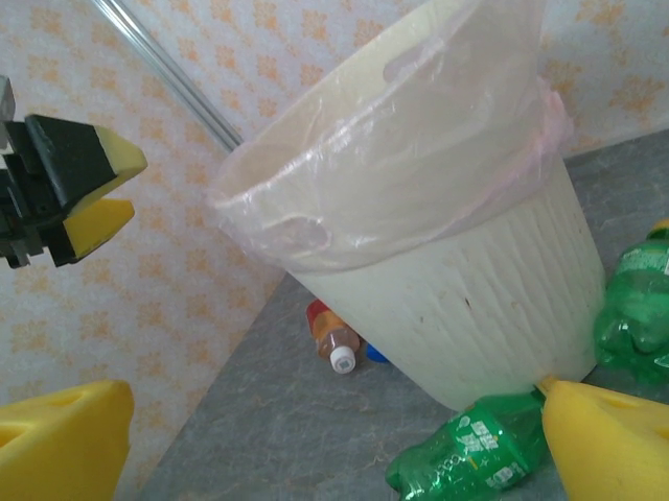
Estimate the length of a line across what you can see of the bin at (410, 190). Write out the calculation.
Physical size ≈ 35.9 cm
Edges: (364, 47), (443, 403)
Size in the image = √((443 − 364)² + (403 − 47)²) = 365 px
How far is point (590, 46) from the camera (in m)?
0.51
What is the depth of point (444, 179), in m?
0.22
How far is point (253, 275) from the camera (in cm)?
94.1
